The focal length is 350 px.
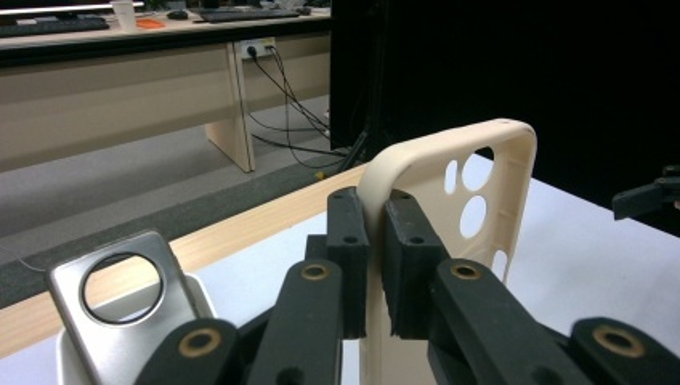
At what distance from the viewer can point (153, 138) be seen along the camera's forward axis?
2.26 metres

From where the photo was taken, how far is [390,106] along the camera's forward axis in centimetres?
156.3

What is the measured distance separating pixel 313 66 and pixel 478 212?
151.3cm

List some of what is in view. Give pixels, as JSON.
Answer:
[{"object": "case", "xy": [481, 185]}]

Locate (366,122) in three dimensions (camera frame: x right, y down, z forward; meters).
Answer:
(0.127, -0.333, 1.655)

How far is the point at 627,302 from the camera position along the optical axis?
0.39m

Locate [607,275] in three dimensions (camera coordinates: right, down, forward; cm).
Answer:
(32.5, 10.0, 41.9)

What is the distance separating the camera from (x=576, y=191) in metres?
1.05

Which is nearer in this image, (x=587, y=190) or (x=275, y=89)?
(x=587, y=190)

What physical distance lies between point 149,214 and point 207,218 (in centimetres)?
28.4

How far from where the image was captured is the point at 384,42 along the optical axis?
1.41 meters

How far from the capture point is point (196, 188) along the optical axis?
5.873 ft

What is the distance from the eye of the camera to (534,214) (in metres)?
0.51

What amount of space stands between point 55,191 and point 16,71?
2.612 ft

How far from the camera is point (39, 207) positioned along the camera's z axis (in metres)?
1.65

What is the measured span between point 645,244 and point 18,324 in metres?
0.77

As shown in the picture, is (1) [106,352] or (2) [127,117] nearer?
(1) [106,352]

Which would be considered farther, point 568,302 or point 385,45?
point 385,45
